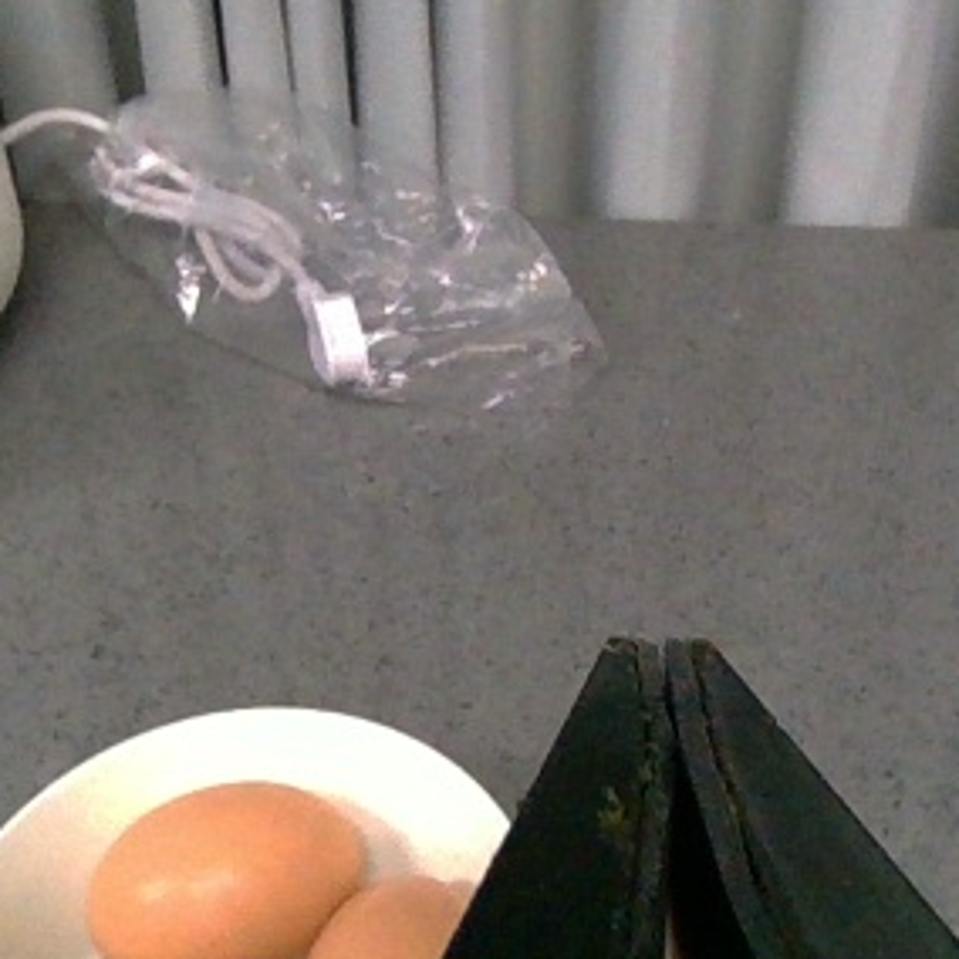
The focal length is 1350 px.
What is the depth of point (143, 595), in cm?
40.7
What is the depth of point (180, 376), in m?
0.514
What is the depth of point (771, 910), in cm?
7.0
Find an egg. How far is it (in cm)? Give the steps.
Position in the image: (221, 886)
Endpoints: (89, 888), (356, 888)
Size in pixels = 356 − 89 = 267 px
Actual size ≈ 5.6 cm
Depth = focal length × actual size / size in pixels = 1350 × 5.6 / 267 = 28.3 cm
